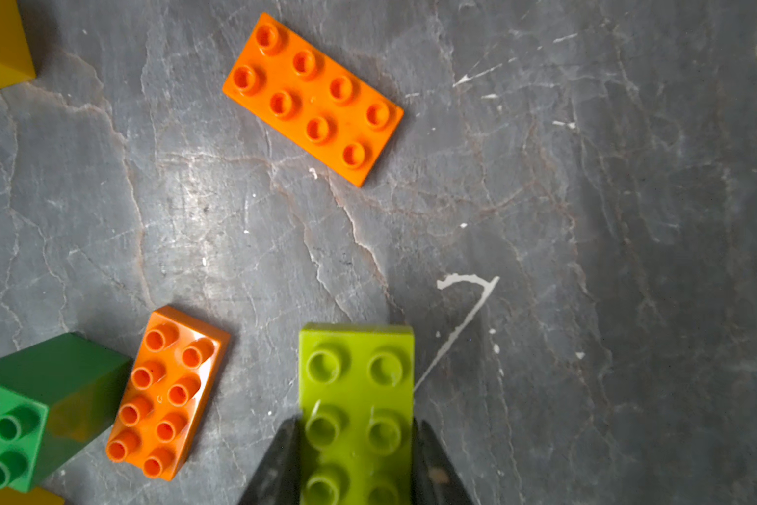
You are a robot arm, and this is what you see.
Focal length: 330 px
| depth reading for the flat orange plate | 12.4cm |
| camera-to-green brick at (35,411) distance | 11.1cm |
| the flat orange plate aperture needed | 3.2cm |
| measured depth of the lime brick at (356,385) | 8.4cm |
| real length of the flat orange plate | 6.3cm |
